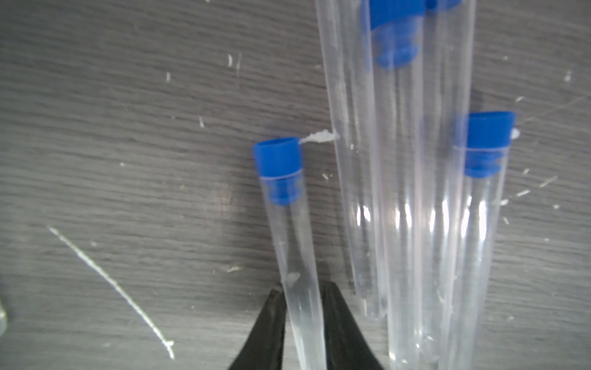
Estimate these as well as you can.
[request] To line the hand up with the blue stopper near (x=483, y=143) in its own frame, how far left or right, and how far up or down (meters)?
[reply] 0.063 meters right, 0.067 meters up.
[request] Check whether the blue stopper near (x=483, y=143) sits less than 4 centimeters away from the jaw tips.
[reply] No.
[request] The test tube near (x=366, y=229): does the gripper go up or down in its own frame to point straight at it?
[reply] Up.
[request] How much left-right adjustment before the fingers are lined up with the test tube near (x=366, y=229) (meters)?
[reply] 0.029 meters right.
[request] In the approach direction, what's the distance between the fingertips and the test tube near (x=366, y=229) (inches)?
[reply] 0.3 inches.
